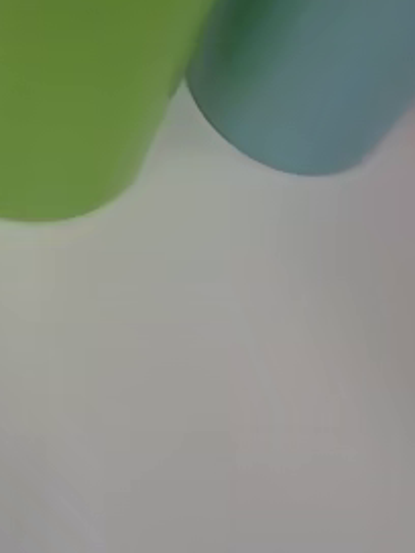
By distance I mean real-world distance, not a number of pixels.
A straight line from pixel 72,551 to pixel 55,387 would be 0.08 metres long.
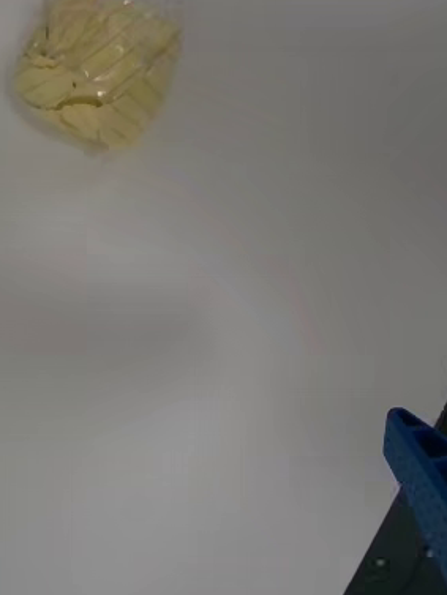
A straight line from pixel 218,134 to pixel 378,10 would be 0.10 metres long.
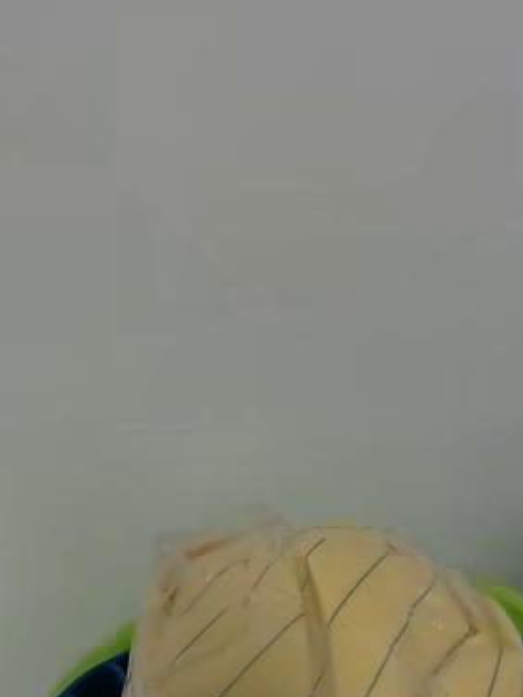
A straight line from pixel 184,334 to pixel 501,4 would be 0.15 metres long.
